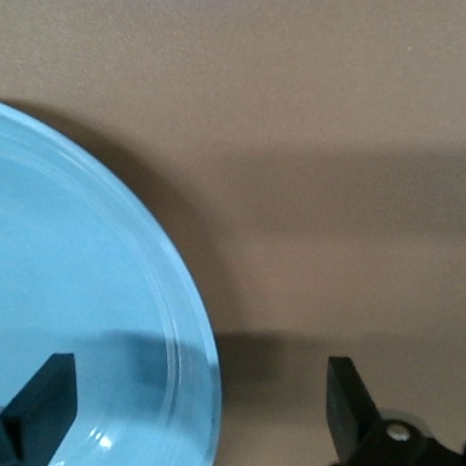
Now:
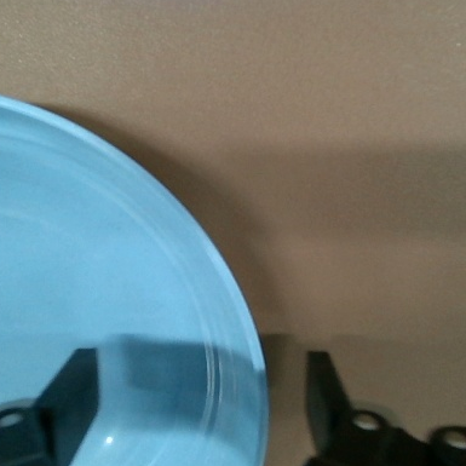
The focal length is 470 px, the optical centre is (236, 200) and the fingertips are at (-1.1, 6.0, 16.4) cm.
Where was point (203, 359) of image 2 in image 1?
[164, 351]
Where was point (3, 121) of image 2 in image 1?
out of view
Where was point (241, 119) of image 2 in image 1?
[201, 117]
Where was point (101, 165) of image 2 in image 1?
[62, 159]
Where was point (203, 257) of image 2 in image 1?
[161, 252]
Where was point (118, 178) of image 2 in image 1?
[78, 172]
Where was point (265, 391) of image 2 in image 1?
[219, 383]
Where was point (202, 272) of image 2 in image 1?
[161, 268]
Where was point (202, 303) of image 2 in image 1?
[162, 298]
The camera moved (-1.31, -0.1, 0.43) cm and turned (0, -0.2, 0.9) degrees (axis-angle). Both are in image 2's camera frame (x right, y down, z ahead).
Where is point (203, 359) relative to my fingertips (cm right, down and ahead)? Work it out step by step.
In image 1: (164, 351)
Lens distortion: small
Corrected for the turn = (164, 351) rotated by (0, 0.2, -0.9) degrees = (168, 352)
Shift in x = 168 - 203 = -35 px
Pixels from centre = 168 - 236 = -68 px
Depth = (focal length × move right - pixels from centre × move ahead) / shift = (470 × (-1.31) - (-68) × 0.43) / (-35) = (-615.7 - (-29.24)) / (-35) = -586.46 / (-35) = 16.8 cm
Right of the camera = (x - centre x) × depth / focal length = (203 - 236) × 16.8 / 470 = -1.2 cm
Down from the camera = (y - centre y) × depth / focal length = (359 - 200) × 16.8 / 470 = 5.7 cm
From the fingertips = (right, down, depth) - fingertips = (-1.2, 5.7, 16.8) - (-1.1, 6.0, 16.4) = (-0.1, -0.3, 0.4) cm
Is that point where the fingertips would close? yes
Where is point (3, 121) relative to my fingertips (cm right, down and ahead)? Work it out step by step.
In image 1: out of view, so can't triangulate
Depth ≈ 14.5 cm
Right of the camera = (x - centre x) × depth / focal length = (3 - 236) × 14.5 / 470 = -7.2 cm
Down from the camera = (y - centre y) × depth / focal length = (121 - 200) × 14.5 / 470 = -2.4 cm
From the fingertips = (right, down, depth) - fingertips = (-7.2, -2.4, 14.5) - (-1.1, 6.0, 16.4) = (-6.1, -8.4, -1.9) cm
Is that point where the fingertips would close? no
